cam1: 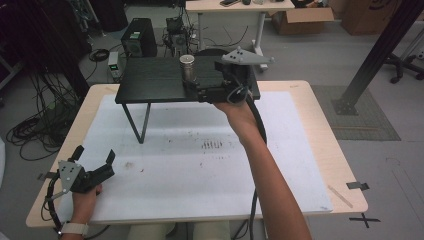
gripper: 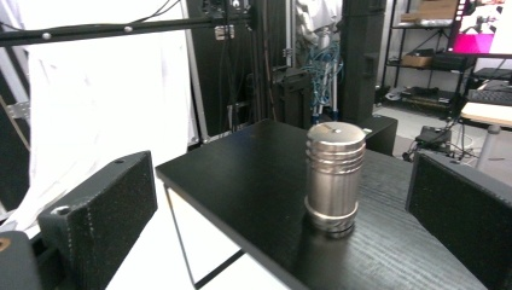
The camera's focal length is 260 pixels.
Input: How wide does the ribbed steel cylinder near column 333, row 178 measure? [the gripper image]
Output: 0.038m
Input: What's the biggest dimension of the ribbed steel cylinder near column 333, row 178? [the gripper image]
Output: 0.090m
